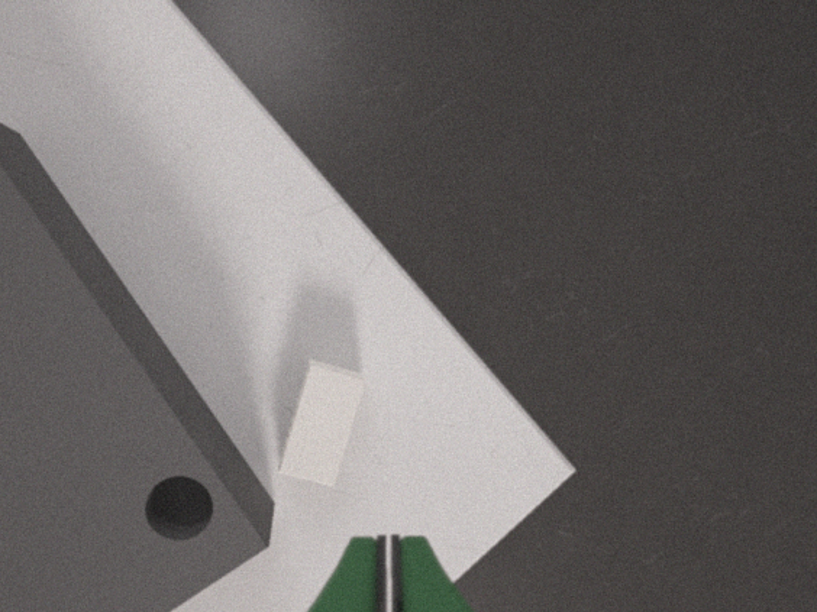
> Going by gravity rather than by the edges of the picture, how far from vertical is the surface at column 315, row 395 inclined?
90 degrees
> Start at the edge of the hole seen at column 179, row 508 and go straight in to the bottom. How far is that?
14 mm
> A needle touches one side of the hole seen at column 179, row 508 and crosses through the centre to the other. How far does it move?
21 mm
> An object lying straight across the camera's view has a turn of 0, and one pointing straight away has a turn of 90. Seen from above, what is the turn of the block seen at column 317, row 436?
73 degrees
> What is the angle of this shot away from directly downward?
9 degrees
